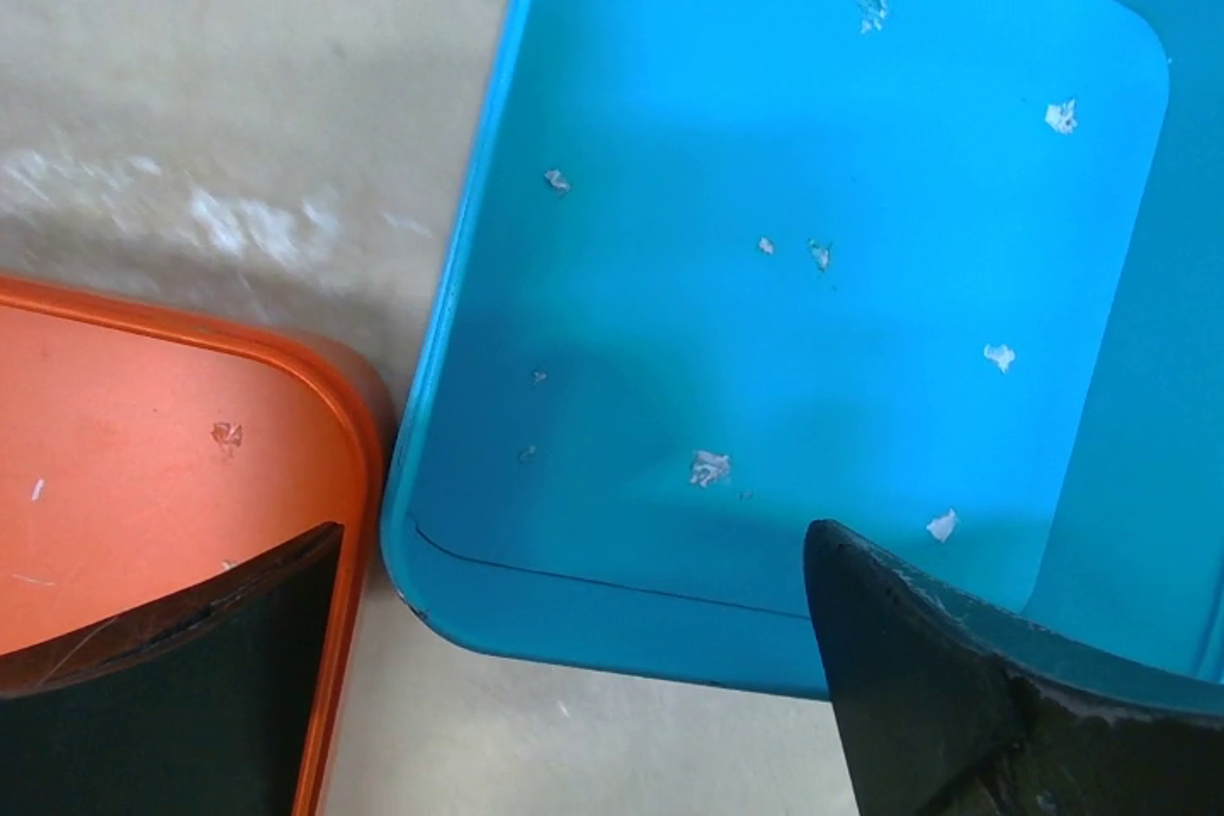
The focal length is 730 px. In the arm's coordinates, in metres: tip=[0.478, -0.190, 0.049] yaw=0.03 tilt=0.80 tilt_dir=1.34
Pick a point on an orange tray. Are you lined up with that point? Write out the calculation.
Orange tray: at (165, 434)
Where the gripper would land if it went straight down: (561, 517)
Error right in the image ≈ -0.083 m
Error up in the image ≈ 0.021 m
Image right, in the arm's axes = (cos(yaw), sin(yaw)) = (cos(0.03), sin(0.03)) = (1.000, 0.030)
Image up, in the arm's axes = (-sin(yaw), cos(yaw)) = (-0.030, 1.000)
Move = error right · image right + error up · image up = -0.083 · (1.000, 0.030) + 0.021 · (-0.030, 1.000) = (-0.084, 0.019) m
Goal = tip + move = (0.478, -0.190) + (-0.084, 0.019) = (0.394, -0.171) m
Distance to move = √((-0.084)² + 0.019²) = 0.086 m
Lined up (within 0.02 m)? 0.086 ≥ 0.02, so no
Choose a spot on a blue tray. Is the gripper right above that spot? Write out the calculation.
Blue tray: at (886, 276)
Where the gripper would land if it went straight down: (561, 517)
Error right in the image ≈ 0.083 m
Error up in the image ≈ 0.058 m
Image right, in the arm's axes = (cos(yaw), sin(yaw)) = (cos(0.03), sin(0.03)) = (1.000, 0.030)
Image up, in the arm's axes = (-sin(yaw), cos(yaw)) = (-0.030, 1.000)
Move = error right · image right + error up · image up = 0.083 · (1.000, 0.030) + 0.058 · (-0.030, 1.000) = (0.081, 0.060) m
Goal = tip + move = (0.478, -0.190) + (0.081, 0.060) = (0.559, -0.130) m
Distance to move = √(0.081² + 0.060²) = 0.101 m
Lined up (within 0.02 m)? 0.101 ≥ 0.02, so no
